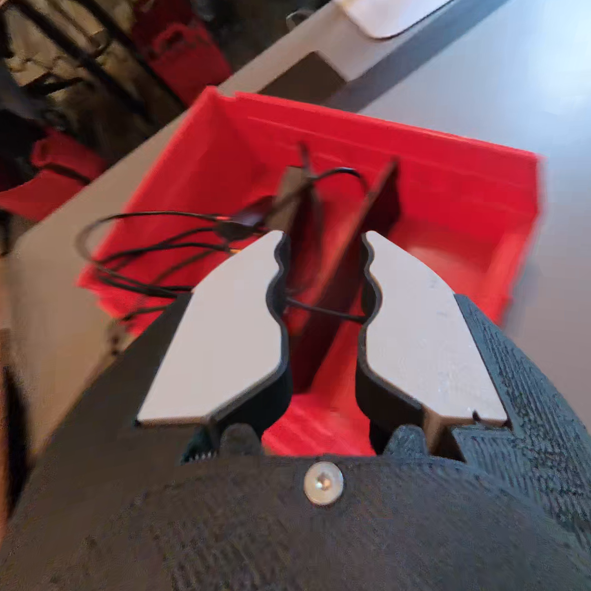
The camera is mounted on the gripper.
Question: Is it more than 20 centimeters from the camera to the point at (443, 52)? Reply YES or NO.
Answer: YES

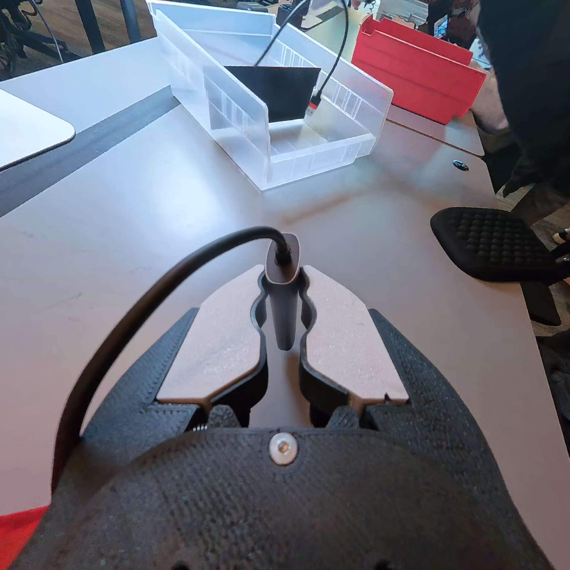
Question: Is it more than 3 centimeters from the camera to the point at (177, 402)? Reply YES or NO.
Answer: YES

